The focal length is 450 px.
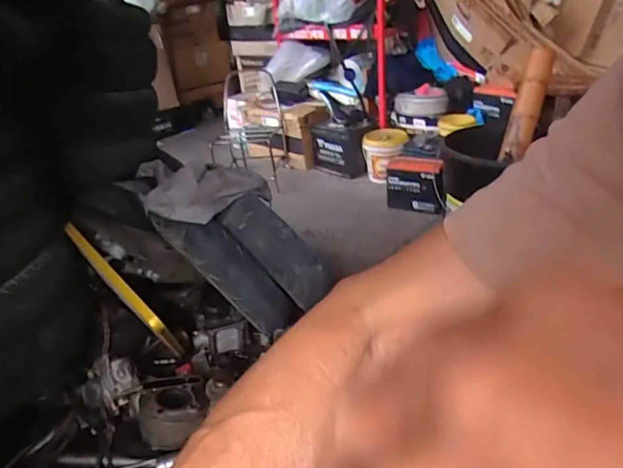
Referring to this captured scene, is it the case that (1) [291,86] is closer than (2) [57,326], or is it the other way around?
(2) [57,326]

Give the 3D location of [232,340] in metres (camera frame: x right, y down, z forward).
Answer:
(-0.169, 0.228, 0.969)

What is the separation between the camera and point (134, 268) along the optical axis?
2.602 feet

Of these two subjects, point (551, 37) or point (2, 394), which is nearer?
point (2, 394)

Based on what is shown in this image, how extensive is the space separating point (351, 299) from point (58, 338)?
2.177 feet

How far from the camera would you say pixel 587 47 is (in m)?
1.43

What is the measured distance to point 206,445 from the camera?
0.22 metres

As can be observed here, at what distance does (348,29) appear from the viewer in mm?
1835

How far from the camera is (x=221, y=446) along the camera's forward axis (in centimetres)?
21.7

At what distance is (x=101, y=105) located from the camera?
0.91 m

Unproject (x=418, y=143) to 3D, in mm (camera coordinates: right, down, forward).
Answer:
(393, -334, 1657)

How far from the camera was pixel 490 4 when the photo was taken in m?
1.47

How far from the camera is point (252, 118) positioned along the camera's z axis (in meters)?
1.99

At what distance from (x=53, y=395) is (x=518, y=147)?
112.9cm

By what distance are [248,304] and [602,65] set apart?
1310 mm

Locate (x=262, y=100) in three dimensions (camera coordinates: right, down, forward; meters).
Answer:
(-0.234, -0.637, 2.153)

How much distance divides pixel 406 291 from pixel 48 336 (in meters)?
0.69

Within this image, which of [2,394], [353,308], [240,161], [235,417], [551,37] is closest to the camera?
[235,417]

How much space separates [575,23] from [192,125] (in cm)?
207.3

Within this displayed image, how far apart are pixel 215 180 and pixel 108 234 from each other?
221mm

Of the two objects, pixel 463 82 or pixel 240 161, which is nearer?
pixel 463 82

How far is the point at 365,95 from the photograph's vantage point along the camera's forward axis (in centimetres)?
186.2

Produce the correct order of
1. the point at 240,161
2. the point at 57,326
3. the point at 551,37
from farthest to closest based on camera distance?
the point at 240,161
the point at 551,37
the point at 57,326
